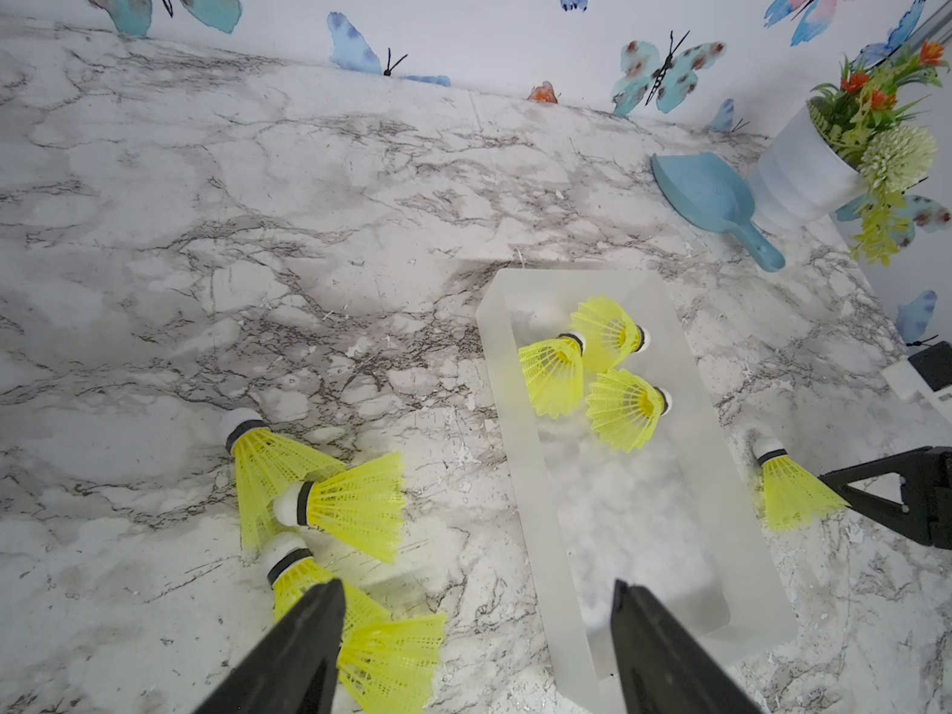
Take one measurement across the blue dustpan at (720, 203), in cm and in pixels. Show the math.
Real span ~ 19.2 cm
Edge pixels: (666, 156), (784, 259)
Apparent span = sqrt((784 - 666)**2 + (259 - 156)**2) = 157 px
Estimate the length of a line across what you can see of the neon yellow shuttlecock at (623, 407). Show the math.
Real span ~ 5.8 cm
Edge pixels: (602, 440), (642, 379)
Apparent span = sqrt((642 - 602)**2 + (440 - 379)**2) = 73 px
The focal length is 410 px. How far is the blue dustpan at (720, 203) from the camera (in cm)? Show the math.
Depth = focal length * real span / apparent span = 410 * 19.2 / 157 = 50.1 cm
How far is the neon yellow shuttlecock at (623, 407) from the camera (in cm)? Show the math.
Depth = focal length * real span / apparent span = 410 * 5.8 / 73 = 32.6 cm
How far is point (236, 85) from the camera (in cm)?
37.5
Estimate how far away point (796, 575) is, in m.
0.37
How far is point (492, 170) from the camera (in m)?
0.44
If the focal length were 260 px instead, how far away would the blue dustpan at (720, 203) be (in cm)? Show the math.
Depth = focal length * real span / apparent span = 260 * 19.2 / 157 = 31.8 cm
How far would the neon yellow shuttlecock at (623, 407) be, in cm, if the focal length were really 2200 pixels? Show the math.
Depth = focal length * real span / apparent span = 2200 * 5.8 / 73 = 174.8 cm
